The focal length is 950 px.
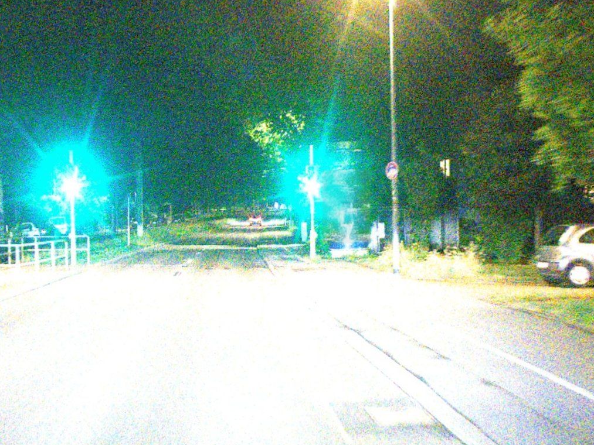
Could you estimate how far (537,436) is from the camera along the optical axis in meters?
6.79

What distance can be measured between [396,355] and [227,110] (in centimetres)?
4556

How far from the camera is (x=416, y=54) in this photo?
5689 centimetres

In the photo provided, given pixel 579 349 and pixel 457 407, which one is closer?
pixel 457 407

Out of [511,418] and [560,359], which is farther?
[560,359]

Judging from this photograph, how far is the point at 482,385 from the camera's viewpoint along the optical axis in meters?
8.74

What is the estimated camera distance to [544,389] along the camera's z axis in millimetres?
8404

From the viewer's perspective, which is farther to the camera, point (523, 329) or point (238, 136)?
point (238, 136)

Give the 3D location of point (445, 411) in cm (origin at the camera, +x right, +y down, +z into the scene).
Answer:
(119, 146, 777)

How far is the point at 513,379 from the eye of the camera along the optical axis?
29.1ft

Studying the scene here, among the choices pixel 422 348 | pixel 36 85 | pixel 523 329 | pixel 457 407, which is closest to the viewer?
pixel 457 407

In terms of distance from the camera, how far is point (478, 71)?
5880 centimetres

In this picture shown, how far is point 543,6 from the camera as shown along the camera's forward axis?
10.8 meters

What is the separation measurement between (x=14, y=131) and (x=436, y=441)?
60.0 metres

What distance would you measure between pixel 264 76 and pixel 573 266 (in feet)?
122

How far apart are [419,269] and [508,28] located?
1268 centimetres

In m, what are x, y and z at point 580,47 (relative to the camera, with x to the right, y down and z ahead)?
(3.07, -1.82, 10.58)

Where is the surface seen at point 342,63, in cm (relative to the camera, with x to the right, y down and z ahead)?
(242, -812, 5103)

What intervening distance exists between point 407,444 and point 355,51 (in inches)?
1819

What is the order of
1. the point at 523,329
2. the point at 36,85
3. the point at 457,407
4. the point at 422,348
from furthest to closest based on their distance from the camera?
the point at 36,85 > the point at 523,329 > the point at 422,348 > the point at 457,407

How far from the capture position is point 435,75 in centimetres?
5646

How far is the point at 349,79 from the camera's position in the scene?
168 feet

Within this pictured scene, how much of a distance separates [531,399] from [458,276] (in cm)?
1564
